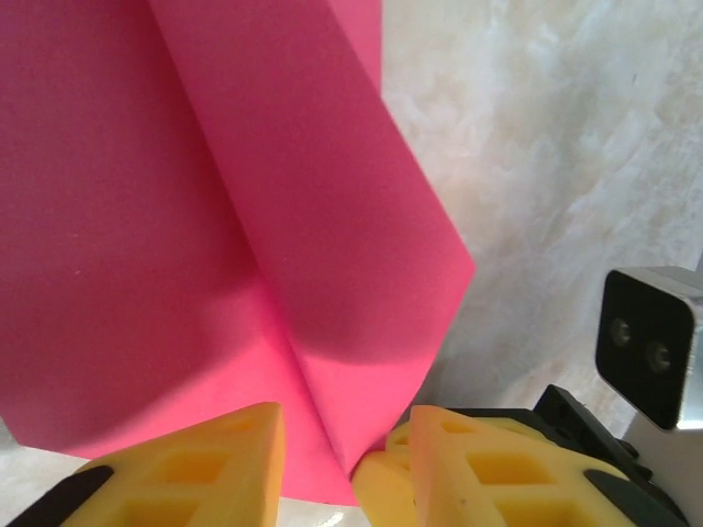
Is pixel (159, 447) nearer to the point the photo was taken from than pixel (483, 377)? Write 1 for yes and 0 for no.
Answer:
1
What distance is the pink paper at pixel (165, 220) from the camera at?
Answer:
3.5 inches
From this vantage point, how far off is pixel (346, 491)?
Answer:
5.3 inches
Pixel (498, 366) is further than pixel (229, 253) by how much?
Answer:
4.3 inches
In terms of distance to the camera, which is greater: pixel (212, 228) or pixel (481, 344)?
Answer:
pixel (481, 344)
